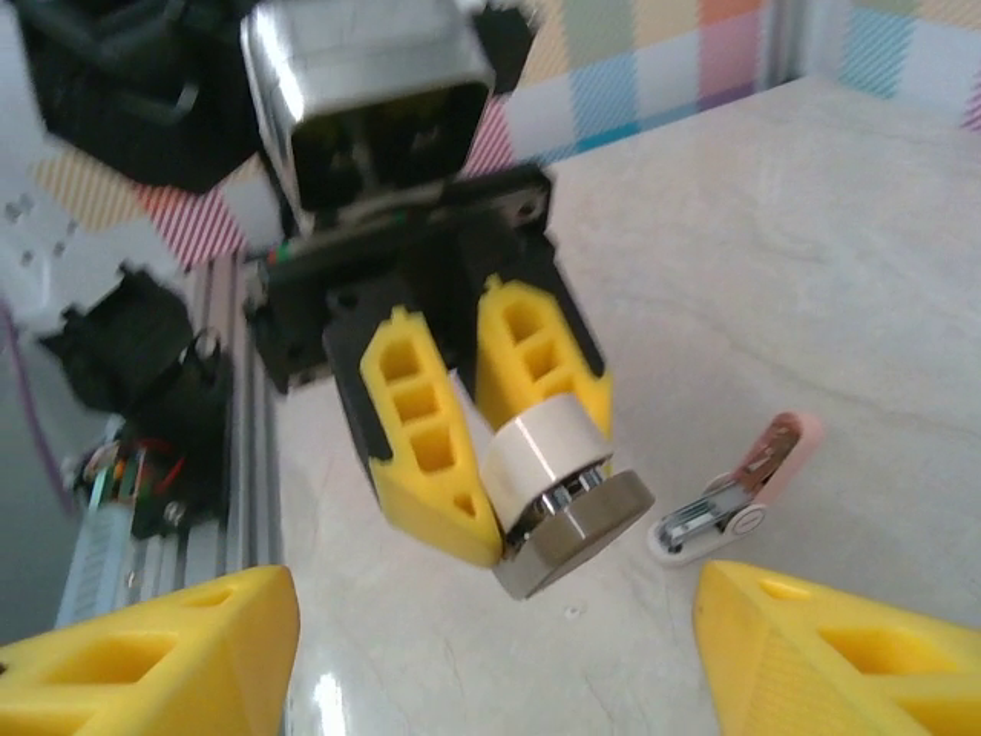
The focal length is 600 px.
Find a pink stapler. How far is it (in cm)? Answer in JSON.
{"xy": [730, 509], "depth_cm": 32.9}
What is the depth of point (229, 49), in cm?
21.0
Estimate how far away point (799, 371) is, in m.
0.415
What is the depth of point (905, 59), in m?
0.634
